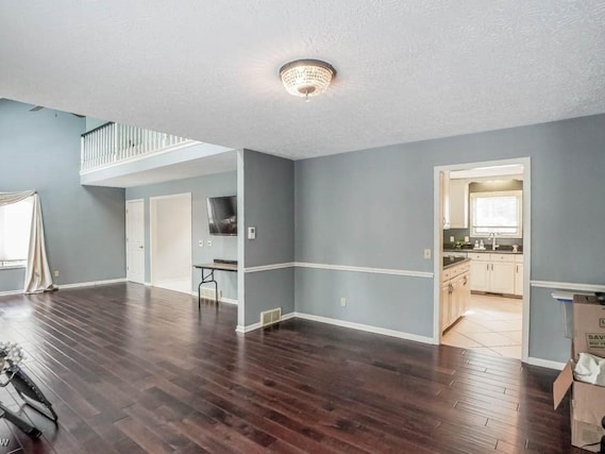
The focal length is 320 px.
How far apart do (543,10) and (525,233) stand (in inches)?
100

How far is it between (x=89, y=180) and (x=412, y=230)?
7287mm

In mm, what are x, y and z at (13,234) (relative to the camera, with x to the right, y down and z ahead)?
(-6203, 160, 6709)

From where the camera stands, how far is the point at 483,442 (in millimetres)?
2193

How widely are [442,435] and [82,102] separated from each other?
373 cm

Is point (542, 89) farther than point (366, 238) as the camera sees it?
No

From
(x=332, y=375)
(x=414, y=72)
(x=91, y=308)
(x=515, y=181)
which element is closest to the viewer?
(x=414, y=72)

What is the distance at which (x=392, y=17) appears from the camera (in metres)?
1.63

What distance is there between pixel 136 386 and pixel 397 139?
383 centimetres

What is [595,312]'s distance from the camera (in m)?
2.54

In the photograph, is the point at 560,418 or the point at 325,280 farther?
the point at 325,280

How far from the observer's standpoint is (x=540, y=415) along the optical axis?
254 cm

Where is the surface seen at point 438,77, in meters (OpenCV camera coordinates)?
(0.95, -1.05, 2.30)

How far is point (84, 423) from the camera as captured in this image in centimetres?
229

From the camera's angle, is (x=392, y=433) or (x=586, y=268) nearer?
(x=392, y=433)

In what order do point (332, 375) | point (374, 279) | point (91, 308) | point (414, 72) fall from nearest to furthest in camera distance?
1. point (414, 72)
2. point (332, 375)
3. point (374, 279)
4. point (91, 308)

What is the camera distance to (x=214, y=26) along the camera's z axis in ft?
5.45

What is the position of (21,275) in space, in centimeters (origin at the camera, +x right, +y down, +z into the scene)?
(-609, 106, 679)

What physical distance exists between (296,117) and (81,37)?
1823 mm

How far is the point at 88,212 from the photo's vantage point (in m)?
7.84

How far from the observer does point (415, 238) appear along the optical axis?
4144mm

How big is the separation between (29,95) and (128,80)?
938 millimetres

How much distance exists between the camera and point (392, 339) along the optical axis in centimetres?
416
